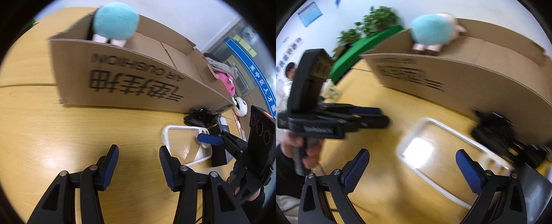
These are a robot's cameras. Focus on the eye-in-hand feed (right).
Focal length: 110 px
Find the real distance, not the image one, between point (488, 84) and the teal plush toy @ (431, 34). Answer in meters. Close to 0.227 m.
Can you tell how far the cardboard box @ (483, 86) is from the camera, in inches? Somewhere near 3.7 in.
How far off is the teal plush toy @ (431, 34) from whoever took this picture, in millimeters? Around 208 mm.
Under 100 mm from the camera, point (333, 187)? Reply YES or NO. YES
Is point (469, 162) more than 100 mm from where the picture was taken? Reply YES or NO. NO
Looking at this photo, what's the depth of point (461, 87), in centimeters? 11.8 cm from the camera.
